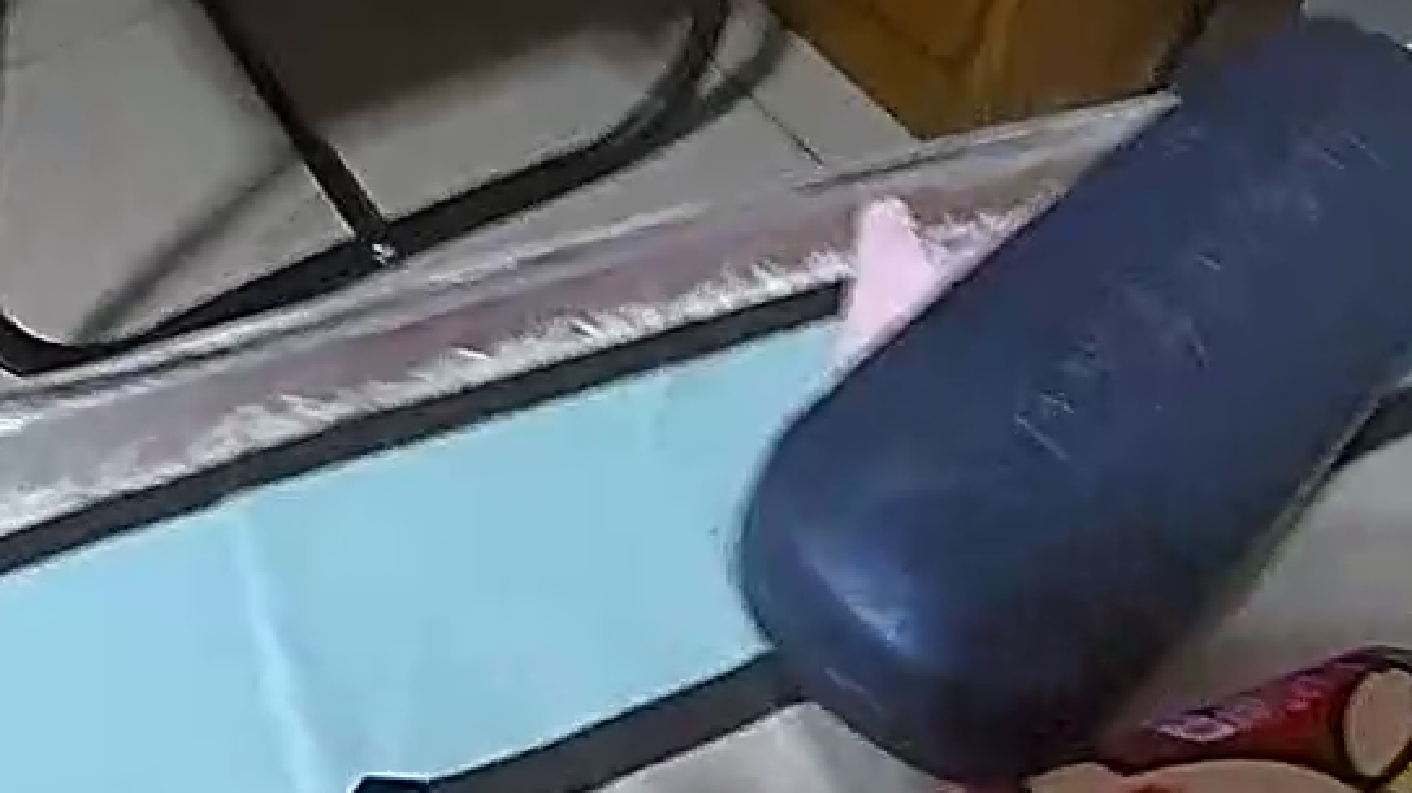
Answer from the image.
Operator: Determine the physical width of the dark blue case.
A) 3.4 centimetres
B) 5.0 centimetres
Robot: B
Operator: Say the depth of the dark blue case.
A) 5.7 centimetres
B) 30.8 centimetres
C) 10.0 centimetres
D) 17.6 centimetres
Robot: D
